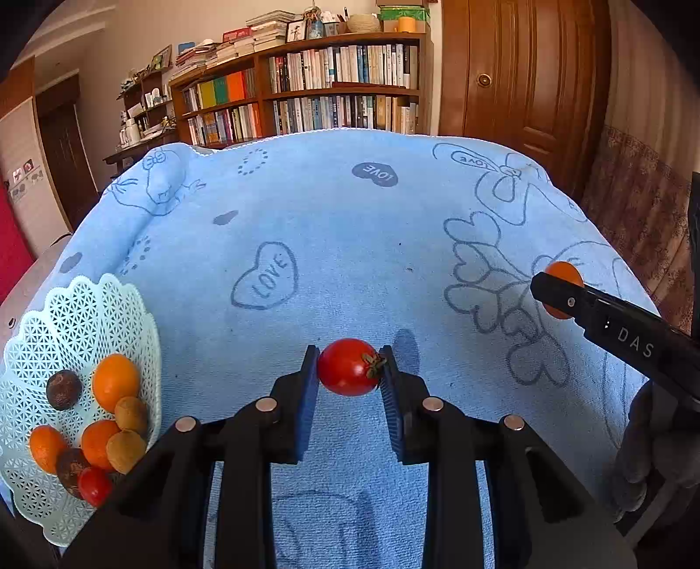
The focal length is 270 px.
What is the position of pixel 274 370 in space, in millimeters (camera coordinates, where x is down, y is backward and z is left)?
(55, -166, 48)

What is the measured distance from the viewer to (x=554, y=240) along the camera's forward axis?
0.260 m

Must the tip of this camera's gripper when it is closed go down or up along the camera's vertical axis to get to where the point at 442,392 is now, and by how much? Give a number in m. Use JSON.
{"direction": "down", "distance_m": 0.032}

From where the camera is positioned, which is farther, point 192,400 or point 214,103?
point 214,103

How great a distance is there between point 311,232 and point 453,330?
163 millimetres

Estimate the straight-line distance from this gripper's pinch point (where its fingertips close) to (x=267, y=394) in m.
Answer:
0.065

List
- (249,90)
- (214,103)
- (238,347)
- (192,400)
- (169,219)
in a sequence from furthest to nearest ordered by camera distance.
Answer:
(214,103) → (249,90) → (169,219) → (238,347) → (192,400)

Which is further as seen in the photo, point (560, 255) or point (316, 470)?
point (560, 255)

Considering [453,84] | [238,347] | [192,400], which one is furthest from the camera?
[453,84]

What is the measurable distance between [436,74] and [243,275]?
1297 mm

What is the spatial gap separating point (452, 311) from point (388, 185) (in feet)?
0.675

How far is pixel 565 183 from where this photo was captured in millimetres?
943

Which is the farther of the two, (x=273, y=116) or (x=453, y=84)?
(x=273, y=116)

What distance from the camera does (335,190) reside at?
0.324 meters

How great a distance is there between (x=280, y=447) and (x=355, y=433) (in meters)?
0.089

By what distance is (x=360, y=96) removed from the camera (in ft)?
3.268

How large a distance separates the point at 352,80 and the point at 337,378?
1.285m

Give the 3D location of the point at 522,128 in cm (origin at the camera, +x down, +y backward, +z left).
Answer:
(-75.2, -90.7, -82.6)

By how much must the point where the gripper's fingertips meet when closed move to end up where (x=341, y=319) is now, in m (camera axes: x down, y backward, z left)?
(-0.011, -0.065, 0.004)

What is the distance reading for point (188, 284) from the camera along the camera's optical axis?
21.6 centimetres

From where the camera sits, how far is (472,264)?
23.1 centimetres

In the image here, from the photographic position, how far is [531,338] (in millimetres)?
174

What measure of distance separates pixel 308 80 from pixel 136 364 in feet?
4.464

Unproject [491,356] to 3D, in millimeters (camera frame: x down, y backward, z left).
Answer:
(49, -168, -103)

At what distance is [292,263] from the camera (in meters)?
0.236

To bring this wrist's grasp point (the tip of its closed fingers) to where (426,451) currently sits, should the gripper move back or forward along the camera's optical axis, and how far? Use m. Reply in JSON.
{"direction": "back", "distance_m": 0.068}

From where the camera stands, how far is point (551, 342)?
0.557ft
